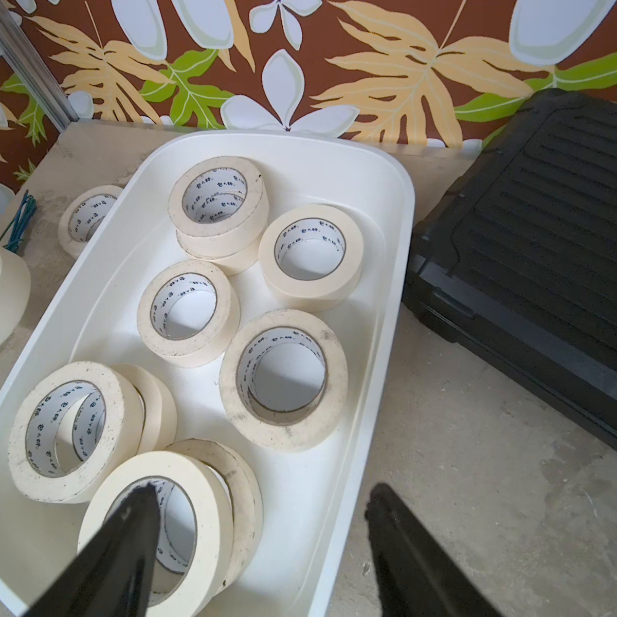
**From this photo, how wide is the tape roll at 313,238? Round it.**
Around 12 cm.

**How wide does the hand have to open to take the top roll at 217,202? Round it.**
Around 11 cm.

